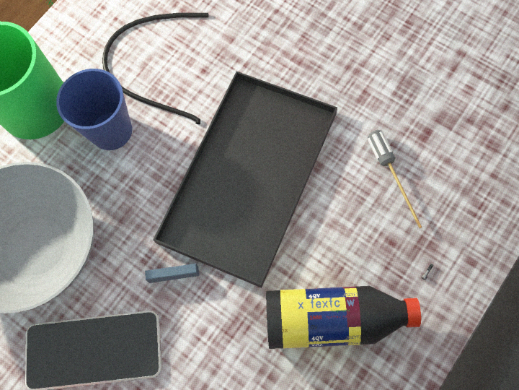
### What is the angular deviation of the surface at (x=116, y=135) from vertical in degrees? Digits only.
7

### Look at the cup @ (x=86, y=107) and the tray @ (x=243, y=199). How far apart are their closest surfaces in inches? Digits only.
3.4

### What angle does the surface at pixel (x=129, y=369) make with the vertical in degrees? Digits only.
90

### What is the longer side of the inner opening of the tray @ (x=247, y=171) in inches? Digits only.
9.1

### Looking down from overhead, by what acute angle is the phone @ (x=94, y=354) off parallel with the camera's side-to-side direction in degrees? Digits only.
6

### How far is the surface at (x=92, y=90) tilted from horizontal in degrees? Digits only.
82

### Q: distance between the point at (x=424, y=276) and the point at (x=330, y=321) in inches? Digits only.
5.3

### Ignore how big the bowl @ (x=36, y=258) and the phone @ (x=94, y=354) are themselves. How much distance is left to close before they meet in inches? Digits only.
1.1

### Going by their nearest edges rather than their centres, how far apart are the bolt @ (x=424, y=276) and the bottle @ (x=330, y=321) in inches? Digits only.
1.4

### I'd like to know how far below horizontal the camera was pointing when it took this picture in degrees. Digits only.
71

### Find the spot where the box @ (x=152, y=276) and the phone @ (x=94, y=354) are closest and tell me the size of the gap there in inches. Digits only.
1.3

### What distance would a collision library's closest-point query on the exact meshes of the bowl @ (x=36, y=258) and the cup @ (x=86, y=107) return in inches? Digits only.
1.9

